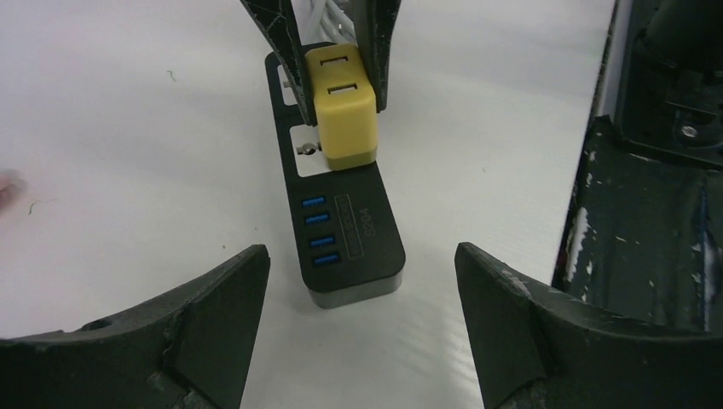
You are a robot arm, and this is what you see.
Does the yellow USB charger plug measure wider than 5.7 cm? No
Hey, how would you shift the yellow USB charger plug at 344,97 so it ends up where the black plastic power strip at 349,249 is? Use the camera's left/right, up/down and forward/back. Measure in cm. 0.1 cm right, 6.5 cm down, 1.9 cm forward
